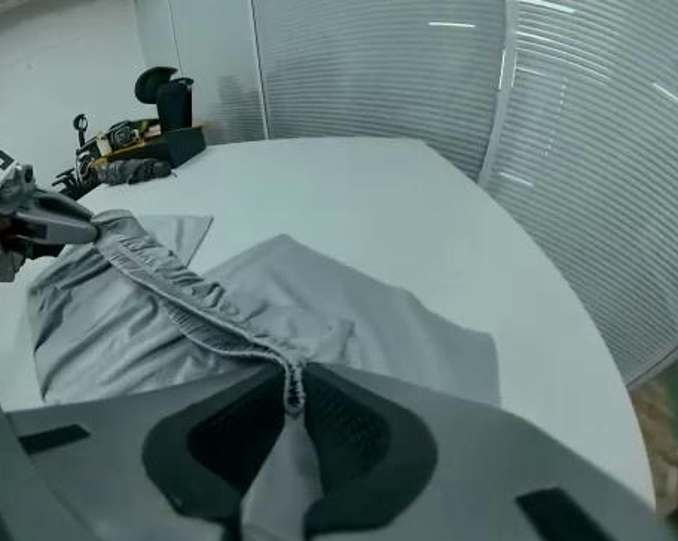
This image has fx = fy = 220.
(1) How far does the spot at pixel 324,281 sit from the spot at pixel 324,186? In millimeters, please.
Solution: 215 millimeters
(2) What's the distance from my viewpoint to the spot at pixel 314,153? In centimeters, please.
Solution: 50.6 centimeters
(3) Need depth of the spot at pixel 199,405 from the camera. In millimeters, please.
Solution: 62 millimeters
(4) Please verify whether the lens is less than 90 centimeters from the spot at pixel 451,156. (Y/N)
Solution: Y
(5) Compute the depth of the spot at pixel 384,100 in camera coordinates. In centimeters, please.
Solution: 67.4 centimeters
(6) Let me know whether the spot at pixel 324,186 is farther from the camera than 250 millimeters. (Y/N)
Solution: Y
